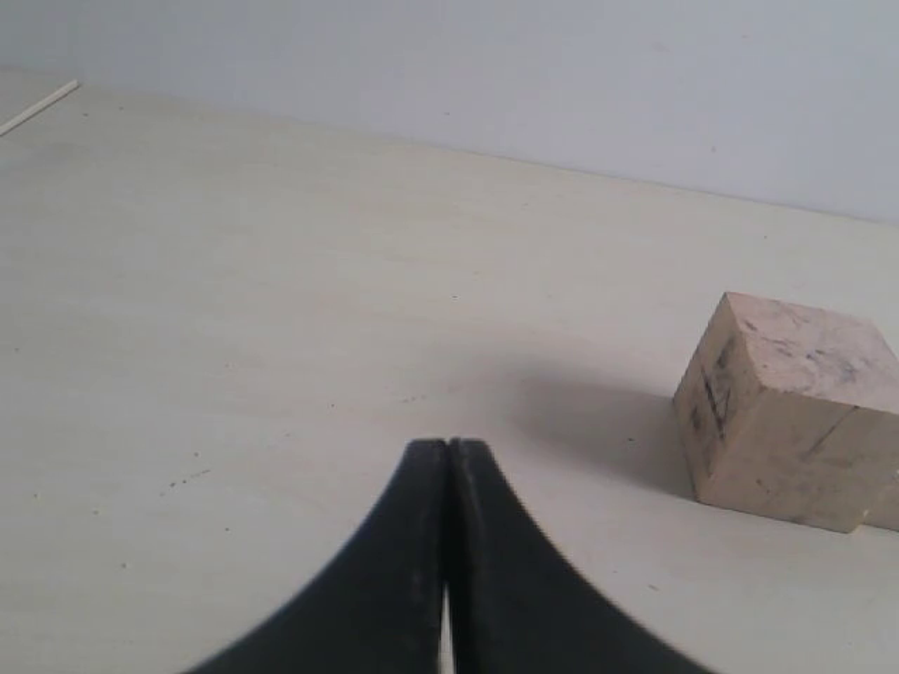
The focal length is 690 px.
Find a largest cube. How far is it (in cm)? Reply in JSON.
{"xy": [785, 423], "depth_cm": 30.5}
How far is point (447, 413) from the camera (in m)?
0.37
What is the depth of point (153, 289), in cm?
43.0
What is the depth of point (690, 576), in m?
0.31
